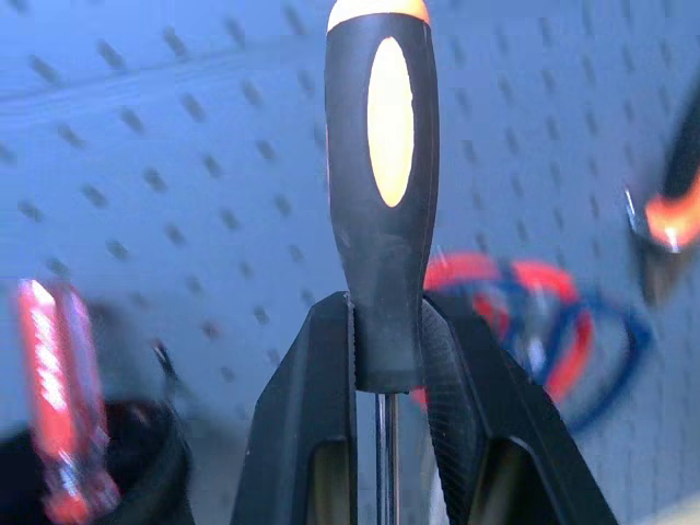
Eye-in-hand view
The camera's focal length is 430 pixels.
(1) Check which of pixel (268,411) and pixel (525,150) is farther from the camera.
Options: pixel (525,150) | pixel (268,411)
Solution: pixel (525,150)
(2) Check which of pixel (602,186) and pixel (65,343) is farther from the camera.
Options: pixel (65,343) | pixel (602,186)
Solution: pixel (602,186)
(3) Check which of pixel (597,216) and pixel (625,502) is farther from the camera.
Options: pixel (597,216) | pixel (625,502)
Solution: pixel (625,502)
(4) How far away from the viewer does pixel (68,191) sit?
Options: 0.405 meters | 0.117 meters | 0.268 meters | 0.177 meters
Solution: 0.177 meters
